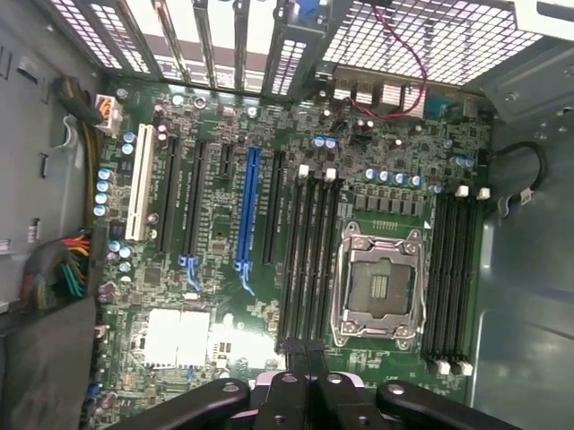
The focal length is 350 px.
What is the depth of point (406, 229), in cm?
30.0
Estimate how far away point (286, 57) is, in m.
0.21
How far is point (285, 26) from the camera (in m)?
0.18
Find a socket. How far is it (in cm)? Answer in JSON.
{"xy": [377, 282], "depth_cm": 29.3}
